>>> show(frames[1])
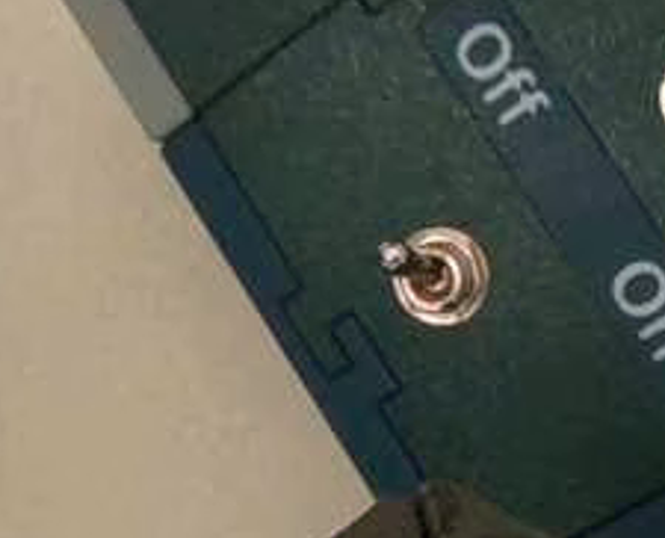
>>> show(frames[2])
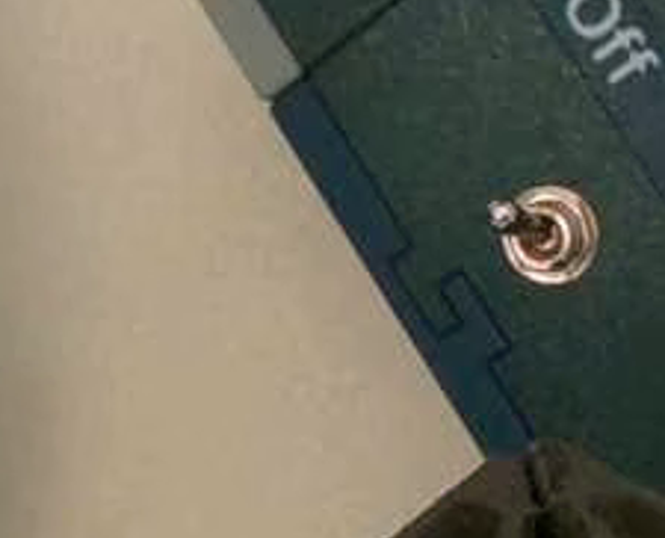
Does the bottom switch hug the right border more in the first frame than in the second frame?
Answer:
No.
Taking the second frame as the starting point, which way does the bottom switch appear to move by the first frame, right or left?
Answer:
Left.
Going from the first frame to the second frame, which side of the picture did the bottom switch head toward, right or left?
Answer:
Right.
